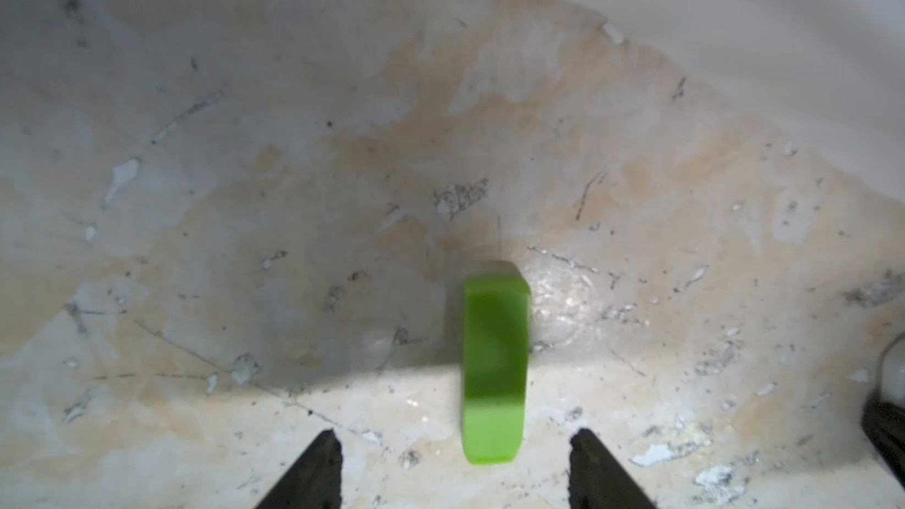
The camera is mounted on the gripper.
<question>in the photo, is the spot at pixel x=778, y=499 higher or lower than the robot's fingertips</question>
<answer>lower</answer>
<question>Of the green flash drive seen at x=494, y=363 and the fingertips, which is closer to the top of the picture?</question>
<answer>the green flash drive seen at x=494, y=363</answer>
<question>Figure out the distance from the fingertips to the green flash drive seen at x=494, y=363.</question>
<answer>~20 mm</answer>
